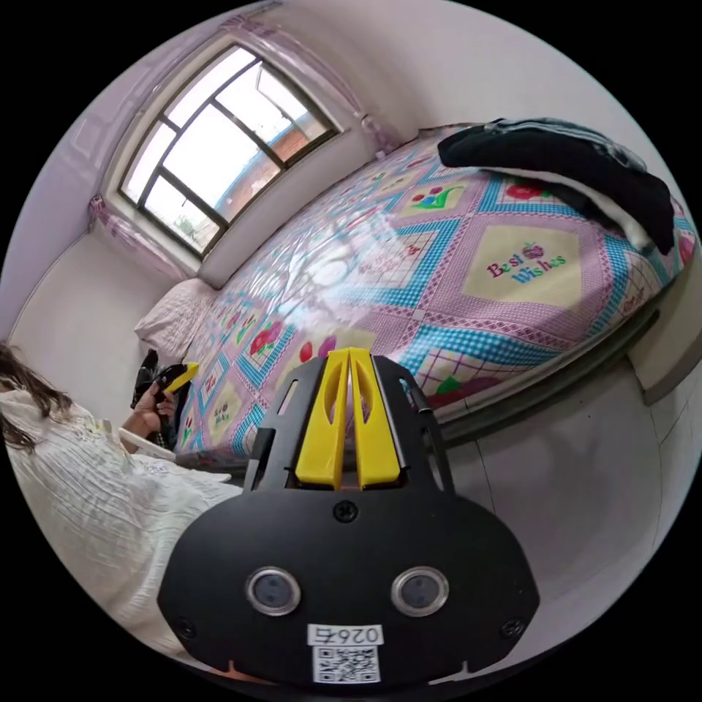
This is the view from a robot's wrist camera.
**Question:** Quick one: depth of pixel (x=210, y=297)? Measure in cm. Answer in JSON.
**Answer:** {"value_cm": 214.4}

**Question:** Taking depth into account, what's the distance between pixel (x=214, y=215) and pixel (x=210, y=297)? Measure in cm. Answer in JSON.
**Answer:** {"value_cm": 99.8}

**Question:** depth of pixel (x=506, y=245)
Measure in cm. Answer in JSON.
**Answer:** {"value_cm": 25.0}

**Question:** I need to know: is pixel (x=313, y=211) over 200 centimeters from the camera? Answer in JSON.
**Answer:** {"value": false}

